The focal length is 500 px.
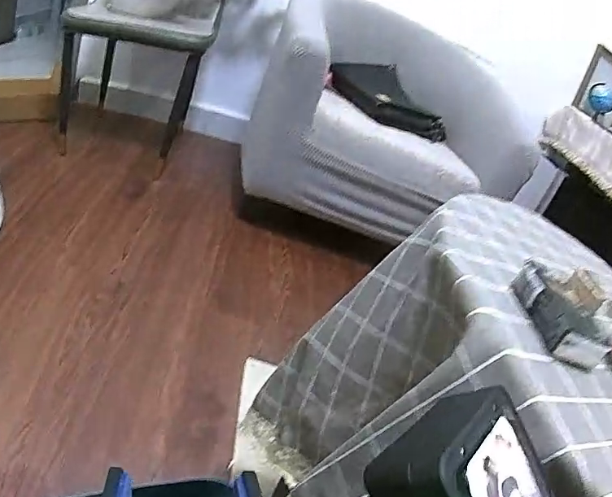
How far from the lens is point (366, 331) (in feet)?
1.326

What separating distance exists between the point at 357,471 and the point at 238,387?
58.5 cm

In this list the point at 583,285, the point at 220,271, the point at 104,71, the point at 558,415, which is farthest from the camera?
the point at 104,71

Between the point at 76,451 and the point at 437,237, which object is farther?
the point at 76,451

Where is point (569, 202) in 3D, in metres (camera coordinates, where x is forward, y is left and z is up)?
(1.633, -0.960, 0.210)

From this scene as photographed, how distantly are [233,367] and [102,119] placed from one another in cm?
117.7

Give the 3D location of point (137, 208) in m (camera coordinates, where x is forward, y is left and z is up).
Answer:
(1.225, 0.420, 0.110)

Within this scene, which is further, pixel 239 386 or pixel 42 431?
pixel 239 386

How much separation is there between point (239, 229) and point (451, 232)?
98.0 cm

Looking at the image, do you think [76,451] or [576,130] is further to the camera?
[576,130]

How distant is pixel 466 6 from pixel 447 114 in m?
0.496

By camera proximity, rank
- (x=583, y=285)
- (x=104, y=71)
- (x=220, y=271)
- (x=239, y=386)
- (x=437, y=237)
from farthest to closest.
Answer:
(x=104, y=71) → (x=220, y=271) → (x=239, y=386) → (x=583, y=285) → (x=437, y=237)

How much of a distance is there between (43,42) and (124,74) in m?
1.200

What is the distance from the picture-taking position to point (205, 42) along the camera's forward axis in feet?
4.070

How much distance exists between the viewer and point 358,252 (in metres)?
1.463

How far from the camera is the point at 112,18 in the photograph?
119.3cm

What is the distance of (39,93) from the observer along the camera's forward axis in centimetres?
145.5

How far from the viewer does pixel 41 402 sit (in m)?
0.668

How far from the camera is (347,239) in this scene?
1.509 meters

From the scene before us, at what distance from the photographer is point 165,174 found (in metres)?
1.433

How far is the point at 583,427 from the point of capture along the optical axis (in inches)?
9.74

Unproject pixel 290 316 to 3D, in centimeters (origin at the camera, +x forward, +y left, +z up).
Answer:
(108.9, 3.3, -14.9)

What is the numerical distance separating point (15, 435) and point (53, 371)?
0.144m
